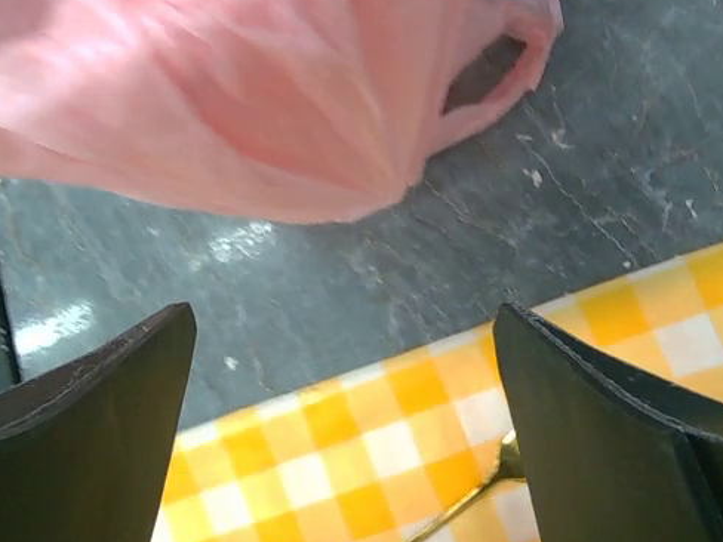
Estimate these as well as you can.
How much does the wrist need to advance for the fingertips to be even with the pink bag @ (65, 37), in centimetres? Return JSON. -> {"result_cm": 2.5}
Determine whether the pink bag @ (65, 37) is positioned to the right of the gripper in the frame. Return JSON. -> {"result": false}
